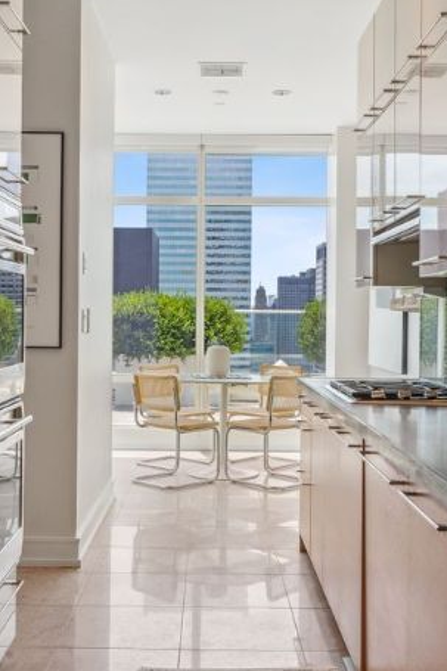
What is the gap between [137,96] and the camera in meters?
6.55

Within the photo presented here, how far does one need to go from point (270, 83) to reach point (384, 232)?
8.74 ft

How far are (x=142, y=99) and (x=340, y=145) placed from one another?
202cm

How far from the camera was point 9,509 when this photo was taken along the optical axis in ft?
9.16

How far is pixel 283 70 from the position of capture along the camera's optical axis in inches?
228

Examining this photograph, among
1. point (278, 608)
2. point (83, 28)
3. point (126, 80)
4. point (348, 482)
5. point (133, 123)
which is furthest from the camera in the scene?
point (133, 123)

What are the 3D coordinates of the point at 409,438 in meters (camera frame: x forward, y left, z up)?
(2.18, -0.49, -0.27)

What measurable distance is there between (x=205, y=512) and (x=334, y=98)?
343cm

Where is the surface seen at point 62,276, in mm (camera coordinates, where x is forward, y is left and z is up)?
(4199, 830, 304)

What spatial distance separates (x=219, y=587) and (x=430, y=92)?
2369mm

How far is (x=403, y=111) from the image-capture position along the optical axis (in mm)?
3429

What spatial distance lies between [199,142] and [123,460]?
321cm

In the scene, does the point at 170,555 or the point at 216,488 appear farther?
the point at 216,488

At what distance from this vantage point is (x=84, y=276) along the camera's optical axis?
4455mm

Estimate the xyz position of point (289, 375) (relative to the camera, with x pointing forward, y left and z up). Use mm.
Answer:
(6578, -531, -320)

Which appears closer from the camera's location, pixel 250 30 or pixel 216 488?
pixel 250 30

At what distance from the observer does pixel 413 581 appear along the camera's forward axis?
6.23ft

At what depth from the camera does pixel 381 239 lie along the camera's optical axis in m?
3.99

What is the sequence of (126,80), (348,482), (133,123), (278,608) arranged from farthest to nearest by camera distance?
(133,123), (126,80), (278,608), (348,482)

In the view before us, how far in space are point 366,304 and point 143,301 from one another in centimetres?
221

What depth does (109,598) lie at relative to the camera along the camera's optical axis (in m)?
3.67

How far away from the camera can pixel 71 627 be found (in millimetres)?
3289
